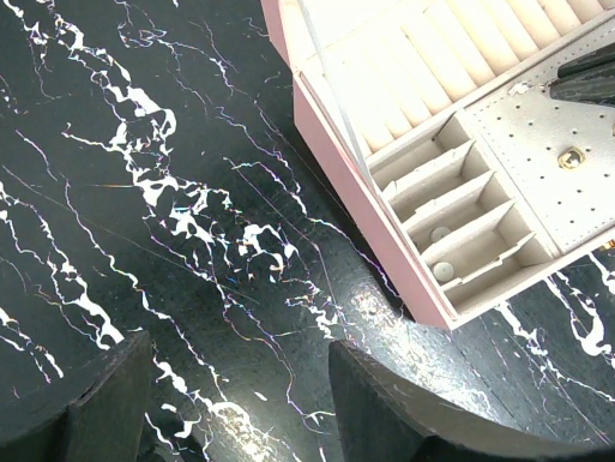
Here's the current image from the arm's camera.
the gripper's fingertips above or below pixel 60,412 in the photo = above
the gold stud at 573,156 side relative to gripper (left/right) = right
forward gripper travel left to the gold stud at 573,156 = 13.4 cm
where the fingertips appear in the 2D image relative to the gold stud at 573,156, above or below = below
